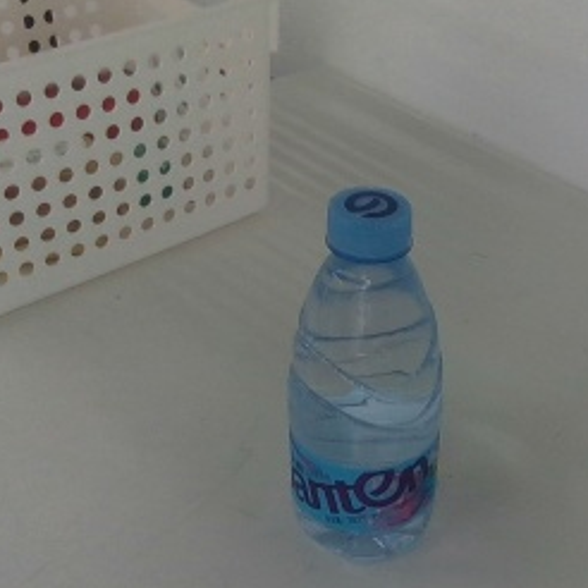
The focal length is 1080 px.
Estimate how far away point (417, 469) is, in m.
0.45
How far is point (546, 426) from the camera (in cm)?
55.2
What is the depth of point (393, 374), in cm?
41.4
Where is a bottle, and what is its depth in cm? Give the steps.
Position in the image: (364, 378)
Edge pixels: (290, 375), (441, 375)
Size in the image = 441 − 290 = 151 px
Physical size ≈ 6.0 cm
Depth = focal length × physical size ÷ size in the image = 1080 × 6.0 ÷ 151 = 42.9 cm
